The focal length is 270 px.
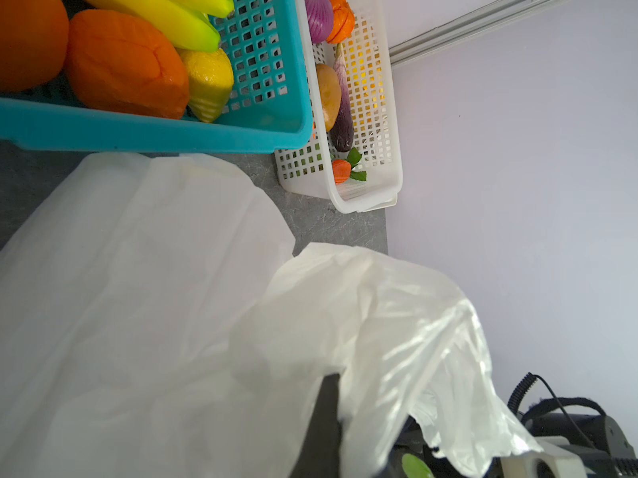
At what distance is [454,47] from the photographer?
0.640 meters

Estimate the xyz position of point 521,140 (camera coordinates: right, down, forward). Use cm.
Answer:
(47.0, -21.3, 59.2)

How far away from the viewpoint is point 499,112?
609 mm

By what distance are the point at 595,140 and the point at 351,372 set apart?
748 millimetres

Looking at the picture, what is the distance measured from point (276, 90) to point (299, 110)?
0.032 m

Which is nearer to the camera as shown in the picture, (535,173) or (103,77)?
(103,77)

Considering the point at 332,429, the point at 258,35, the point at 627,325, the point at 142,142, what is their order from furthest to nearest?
1. the point at 627,325
2. the point at 258,35
3. the point at 142,142
4. the point at 332,429

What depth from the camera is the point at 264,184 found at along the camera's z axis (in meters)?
0.351

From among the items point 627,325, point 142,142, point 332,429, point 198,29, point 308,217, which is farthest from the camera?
point 627,325

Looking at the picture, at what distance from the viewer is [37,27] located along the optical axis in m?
0.143

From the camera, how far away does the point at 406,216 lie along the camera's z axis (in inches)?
29.72

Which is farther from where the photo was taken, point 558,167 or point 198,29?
point 558,167

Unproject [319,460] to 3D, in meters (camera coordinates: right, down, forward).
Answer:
(0.000, 0.046, 0.060)

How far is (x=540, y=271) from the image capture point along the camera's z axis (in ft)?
1.973

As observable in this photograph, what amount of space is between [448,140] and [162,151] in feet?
2.296

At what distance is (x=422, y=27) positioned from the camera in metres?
0.634

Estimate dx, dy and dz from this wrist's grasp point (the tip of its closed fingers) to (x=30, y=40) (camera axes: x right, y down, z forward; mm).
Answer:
(-148, -142, 47)

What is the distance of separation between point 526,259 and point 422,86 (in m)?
0.484

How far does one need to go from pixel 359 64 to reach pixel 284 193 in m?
0.278

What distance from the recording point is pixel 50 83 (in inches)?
7.55

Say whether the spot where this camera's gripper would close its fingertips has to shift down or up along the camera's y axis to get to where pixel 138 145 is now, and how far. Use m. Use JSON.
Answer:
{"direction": "up", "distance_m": 0.094}

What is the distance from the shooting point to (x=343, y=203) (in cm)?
30.7

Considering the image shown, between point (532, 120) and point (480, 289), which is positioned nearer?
point (532, 120)

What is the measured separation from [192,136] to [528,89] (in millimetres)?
732

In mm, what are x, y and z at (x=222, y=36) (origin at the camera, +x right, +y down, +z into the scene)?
(-97, -192, 276)

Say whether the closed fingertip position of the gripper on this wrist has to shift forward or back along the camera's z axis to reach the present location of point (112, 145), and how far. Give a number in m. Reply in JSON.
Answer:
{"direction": "forward", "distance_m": 0.038}

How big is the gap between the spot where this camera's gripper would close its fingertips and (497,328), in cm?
74.9
